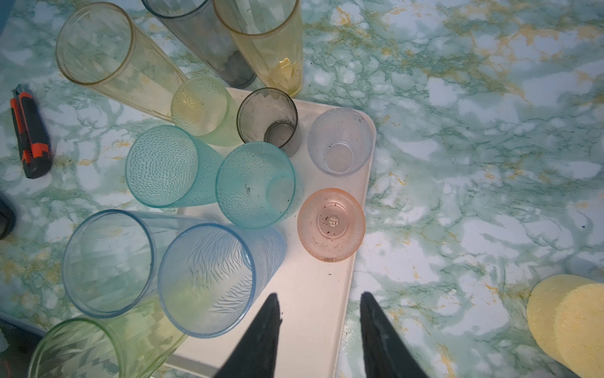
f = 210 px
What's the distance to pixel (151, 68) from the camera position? 8.9 inches.
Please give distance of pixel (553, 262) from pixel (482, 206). 4.3 inches.
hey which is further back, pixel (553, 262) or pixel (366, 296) Pixel (553, 262).
